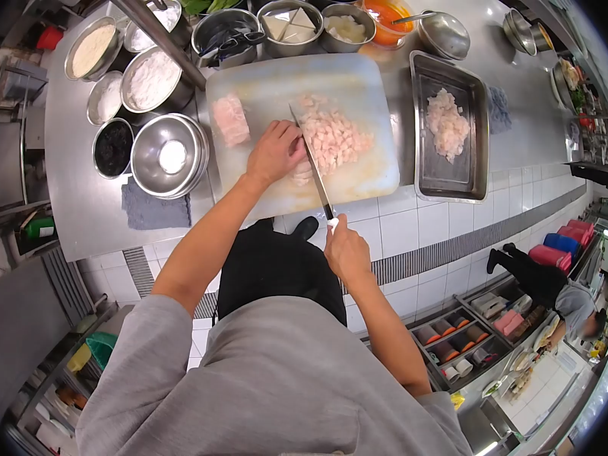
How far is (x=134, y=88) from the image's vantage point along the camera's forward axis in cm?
34.1

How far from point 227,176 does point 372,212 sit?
1.116 m

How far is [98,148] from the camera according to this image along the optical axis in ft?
1.155

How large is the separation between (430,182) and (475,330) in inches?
53.78

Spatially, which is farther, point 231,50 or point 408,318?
point 408,318

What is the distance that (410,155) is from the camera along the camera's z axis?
53.1 centimetres

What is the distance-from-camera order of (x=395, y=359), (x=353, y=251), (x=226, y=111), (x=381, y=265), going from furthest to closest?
(x=381, y=265) > (x=353, y=251) > (x=226, y=111) > (x=395, y=359)

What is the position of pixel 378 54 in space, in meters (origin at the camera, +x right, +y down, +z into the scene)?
(0.190, -0.428, 0.441)

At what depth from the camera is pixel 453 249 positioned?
1615 mm

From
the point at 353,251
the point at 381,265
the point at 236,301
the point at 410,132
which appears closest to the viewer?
the point at 353,251

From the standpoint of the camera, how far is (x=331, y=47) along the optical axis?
417mm

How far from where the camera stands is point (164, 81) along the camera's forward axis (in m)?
0.366

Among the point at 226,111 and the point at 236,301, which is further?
the point at 236,301

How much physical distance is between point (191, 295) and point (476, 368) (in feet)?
5.321

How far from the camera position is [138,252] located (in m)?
1.281

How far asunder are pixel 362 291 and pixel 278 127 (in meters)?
0.331

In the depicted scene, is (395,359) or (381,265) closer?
(395,359)

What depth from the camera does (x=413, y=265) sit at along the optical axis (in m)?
1.599

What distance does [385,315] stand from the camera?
361mm

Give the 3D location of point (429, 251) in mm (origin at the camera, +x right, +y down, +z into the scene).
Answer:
(973, 184, 1626)

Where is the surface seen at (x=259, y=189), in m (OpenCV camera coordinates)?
(-0.082, -0.071, 0.423)

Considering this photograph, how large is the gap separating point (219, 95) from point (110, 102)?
28.9 cm

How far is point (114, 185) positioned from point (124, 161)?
142 millimetres
